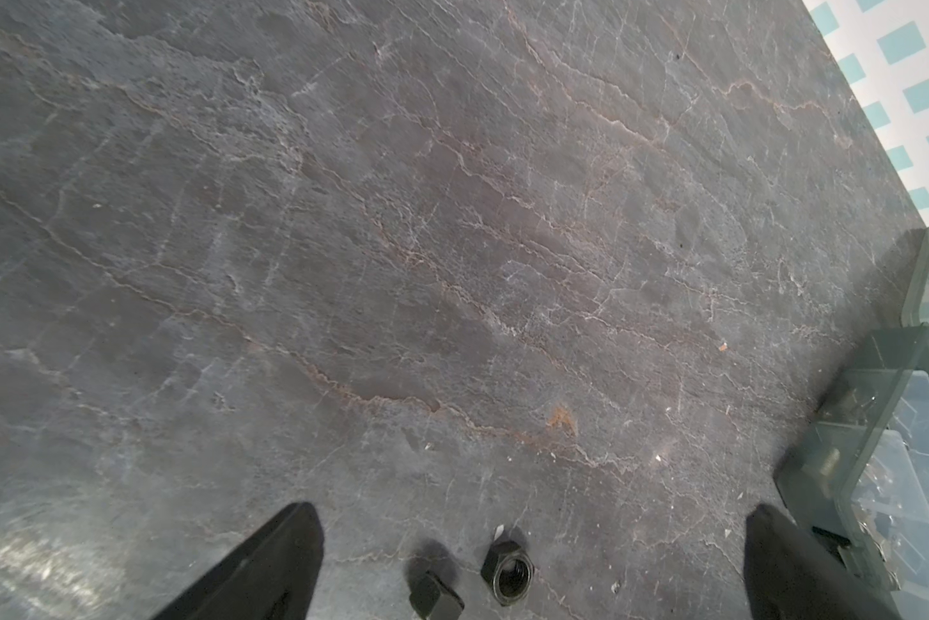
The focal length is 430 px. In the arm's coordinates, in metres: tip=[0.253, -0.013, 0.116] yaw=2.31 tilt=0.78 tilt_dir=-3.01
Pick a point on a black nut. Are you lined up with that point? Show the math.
Black nut: pixel (508, 572)
Where the gripper would land, going straight down: (399, 447)
Error right in the picture ≈ 0.051 m
Error up in the picture ≈ -0.056 m
Picture right, in the arm's axes = (cos(yaw), sin(yaw)) = (cos(2.31), sin(2.31)) = (-0.674, 0.739)
Picture up, in the arm's axes = (-sin(yaw), cos(yaw)) = (-0.739, -0.674)
Move = error right · picture right + error up · picture up = 0.051 · (-0.674, 0.739) + (-0.056) · (-0.739, -0.674) = (0.007, 0.075) m
Target = tip + move = (0.253, -0.013) + (0.007, 0.075) = (0.260, 0.062) m
Length of the move = √(0.007² + 0.075²) = 0.075 m
Lined up (within 0.02 m)? 0.075 ≥ 0.02, so no
